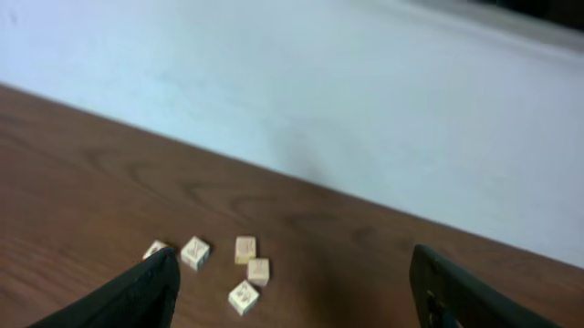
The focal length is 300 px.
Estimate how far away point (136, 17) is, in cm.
44.4
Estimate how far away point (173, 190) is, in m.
0.53
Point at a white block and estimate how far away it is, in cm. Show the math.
Position in the image: (244, 295)
Edges: (234, 307), (252, 288)
Apparent size = √((252 - 234)² + (307 - 288)²) = 26 px
Real size ≈ 3.4 cm
Distance = focal length × real size / apparent size = 300 × 3.4 / 26 = 39.2 cm
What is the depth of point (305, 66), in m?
0.43
